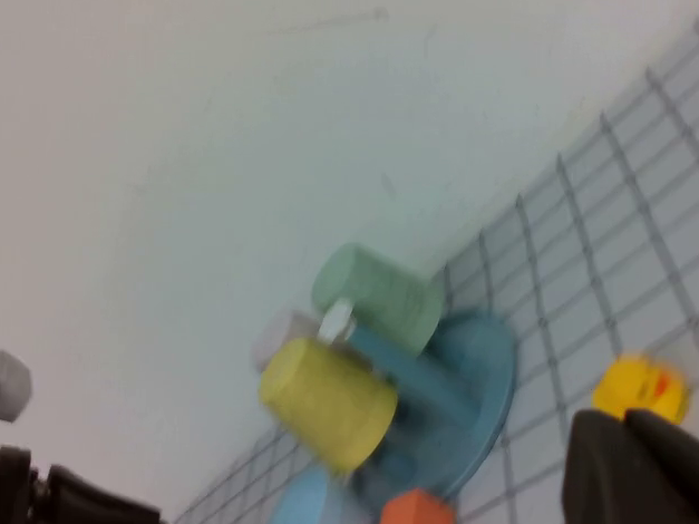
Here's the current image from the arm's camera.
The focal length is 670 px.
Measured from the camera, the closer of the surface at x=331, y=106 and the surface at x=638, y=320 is the surface at x=638, y=320.
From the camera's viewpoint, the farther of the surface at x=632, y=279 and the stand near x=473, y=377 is the stand near x=473, y=377.
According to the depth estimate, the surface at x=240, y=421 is 29.1 inches from the camera.
